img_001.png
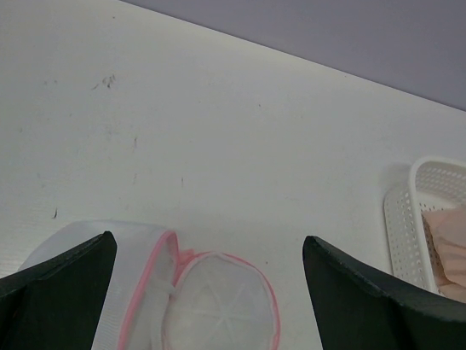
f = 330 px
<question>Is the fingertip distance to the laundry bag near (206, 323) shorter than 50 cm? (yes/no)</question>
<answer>Yes.</answer>
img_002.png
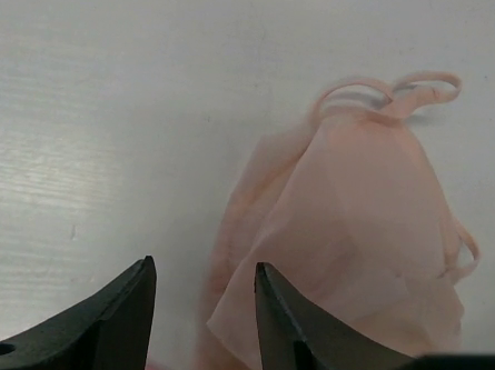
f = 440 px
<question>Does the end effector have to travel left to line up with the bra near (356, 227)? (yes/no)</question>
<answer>No.</answer>
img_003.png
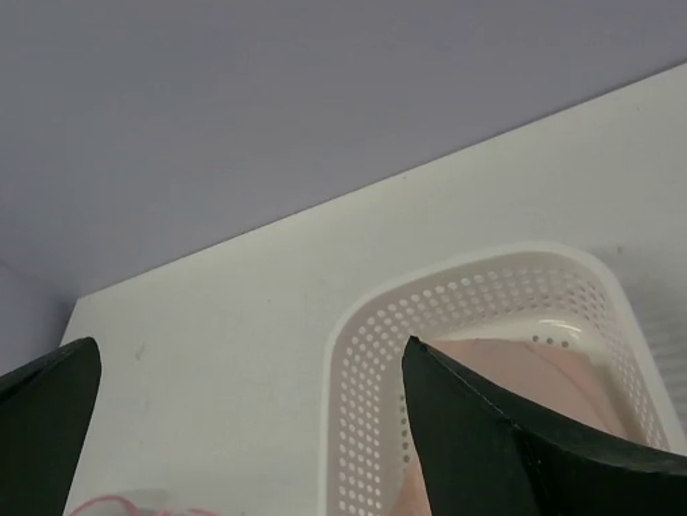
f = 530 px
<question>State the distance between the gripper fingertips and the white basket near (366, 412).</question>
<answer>~36.8 cm.</answer>
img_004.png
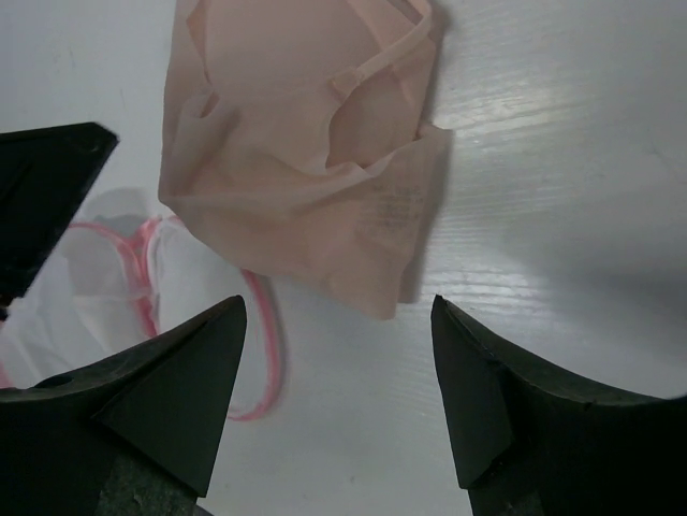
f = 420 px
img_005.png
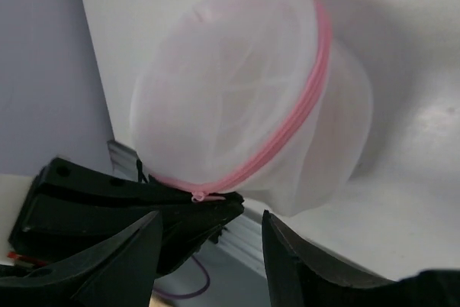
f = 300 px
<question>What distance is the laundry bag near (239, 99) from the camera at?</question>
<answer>~17.2 cm.</answer>
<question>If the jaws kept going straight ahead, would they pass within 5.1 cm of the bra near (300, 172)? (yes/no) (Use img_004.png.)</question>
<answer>Yes.</answer>
